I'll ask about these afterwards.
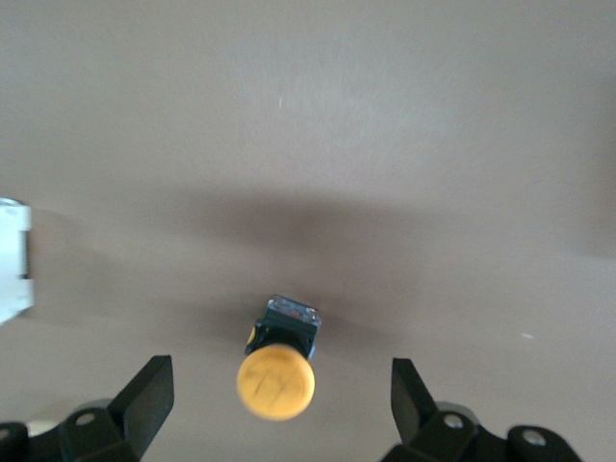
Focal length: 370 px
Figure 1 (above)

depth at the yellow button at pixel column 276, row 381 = 18 centimetres
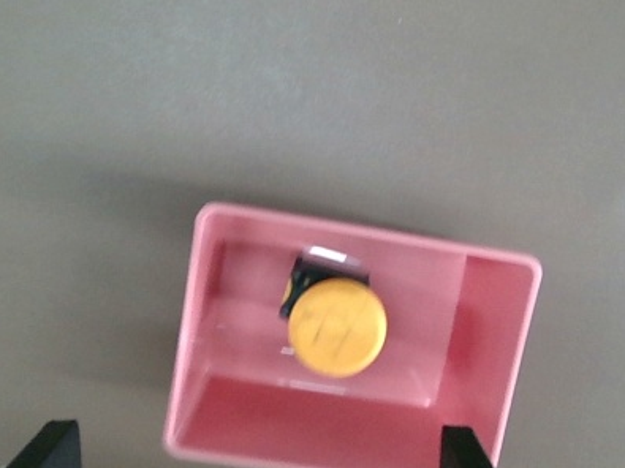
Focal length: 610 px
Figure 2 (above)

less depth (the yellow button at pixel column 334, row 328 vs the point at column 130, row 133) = the yellow button at pixel column 334, row 328
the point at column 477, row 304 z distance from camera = 30 centimetres
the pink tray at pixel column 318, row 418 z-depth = 31 centimetres
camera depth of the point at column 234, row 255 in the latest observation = 31 centimetres
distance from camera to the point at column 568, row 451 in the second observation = 34 centimetres
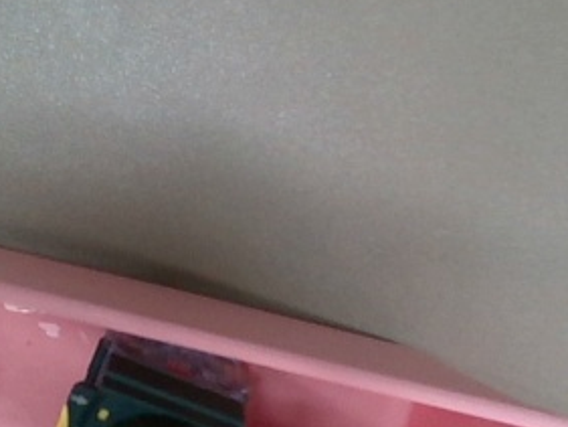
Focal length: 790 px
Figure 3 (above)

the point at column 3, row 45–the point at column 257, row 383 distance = 11 centimetres
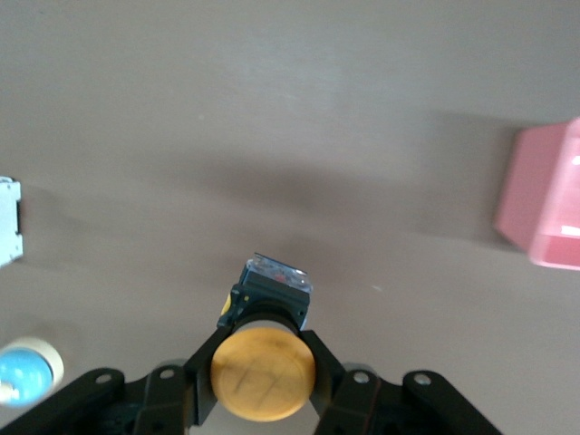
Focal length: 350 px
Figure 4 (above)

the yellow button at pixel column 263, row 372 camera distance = 12 centimetres
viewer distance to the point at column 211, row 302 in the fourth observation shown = 35 centimetres
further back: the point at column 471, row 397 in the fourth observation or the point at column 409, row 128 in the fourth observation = the point at column 471, row 397 in the fourth observation
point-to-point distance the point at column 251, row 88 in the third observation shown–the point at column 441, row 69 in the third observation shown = 5 centimetres
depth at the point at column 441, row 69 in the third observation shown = 21 centimetres
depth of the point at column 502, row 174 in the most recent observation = 31 centimetres
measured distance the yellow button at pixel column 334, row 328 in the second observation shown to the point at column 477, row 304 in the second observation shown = 10 centimetres
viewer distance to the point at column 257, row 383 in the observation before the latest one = 20 centimetres
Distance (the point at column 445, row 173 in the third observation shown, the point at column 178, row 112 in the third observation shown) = 7 centimetres
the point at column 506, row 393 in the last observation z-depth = 37 centimetres
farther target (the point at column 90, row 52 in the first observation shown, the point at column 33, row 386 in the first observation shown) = the point at column 33, row 386 in the first observation shown
